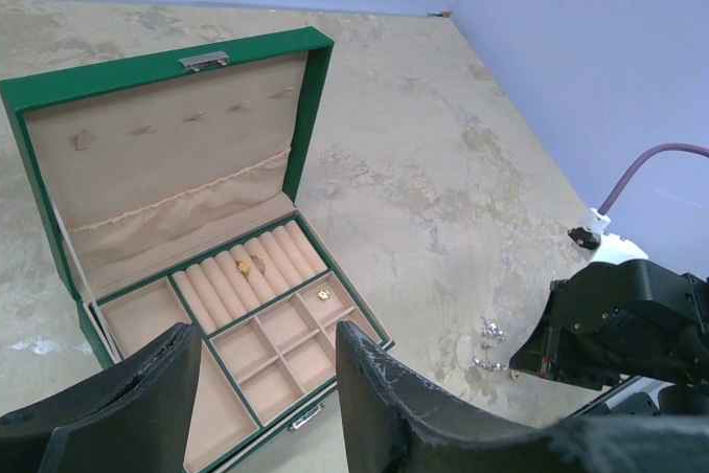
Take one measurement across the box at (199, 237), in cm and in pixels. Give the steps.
Real size ≈ 28.6 cm
Opposite edges: (163, 53), (244, 458)
Size in pixels = √((244 − 163)² + (458 − 53)²) = 413 px
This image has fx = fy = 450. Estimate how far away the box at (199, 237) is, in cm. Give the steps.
Distance = focal length × real size ÷ size in pixels = 450 × 28.6 ÷ 413 = 31.2 cm
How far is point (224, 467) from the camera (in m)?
0.327
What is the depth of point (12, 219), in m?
0.418
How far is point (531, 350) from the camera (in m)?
0.478
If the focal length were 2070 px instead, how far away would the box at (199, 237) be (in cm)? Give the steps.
Distance = focal length × real size ÷ size in pixels = 2070 × 28.6 ÷ 413 = 143.3 cm
